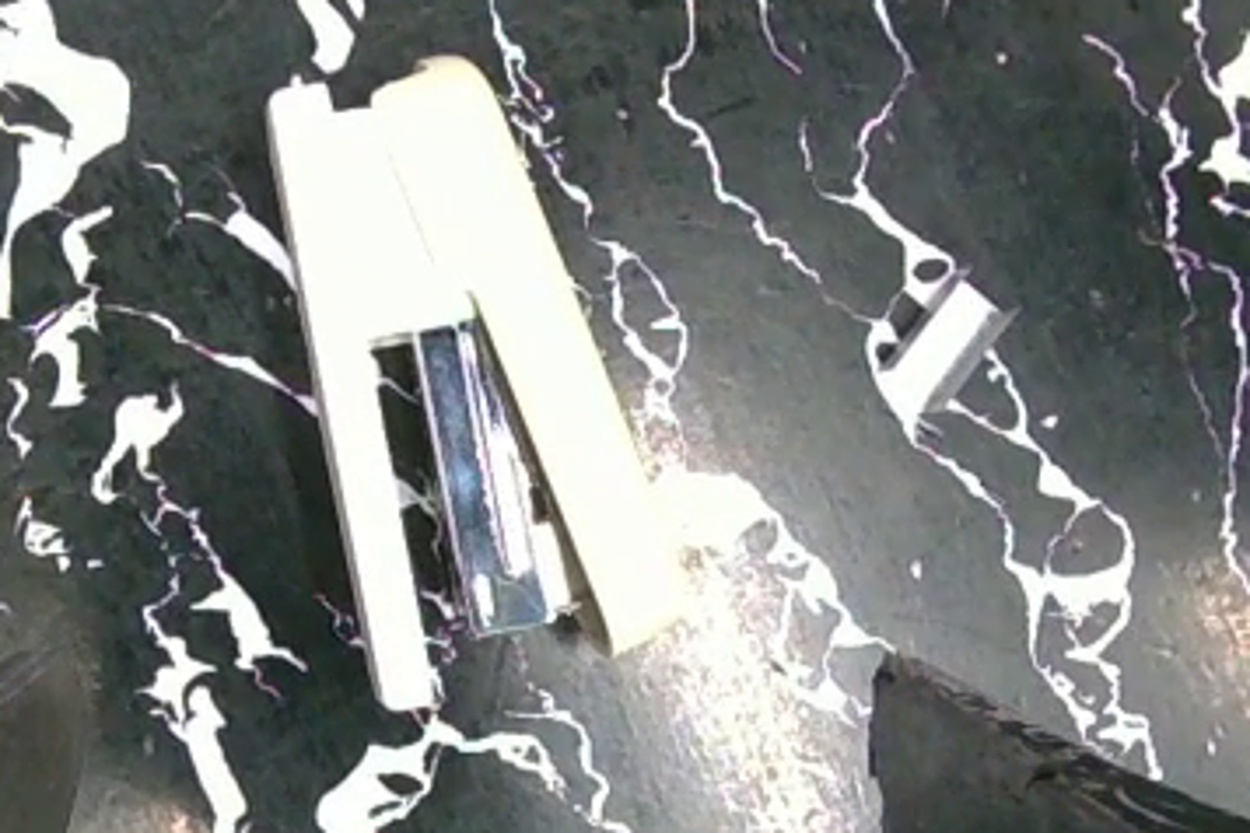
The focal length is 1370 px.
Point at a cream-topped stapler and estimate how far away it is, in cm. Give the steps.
Pixel: (421, 239)
Edge pixels: (408, 79), (525, 623)
Apparent span = √((525 − 408)² + (623 − 79)²) = 556 px
Actual span ≈ 9.1 cm
Depth = focal length × actual span / apparent span = 1370 × 9.1 / 556 = 22.4 cm
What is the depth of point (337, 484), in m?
0.228
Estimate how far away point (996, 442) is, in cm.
26.2
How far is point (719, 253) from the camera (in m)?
0.256
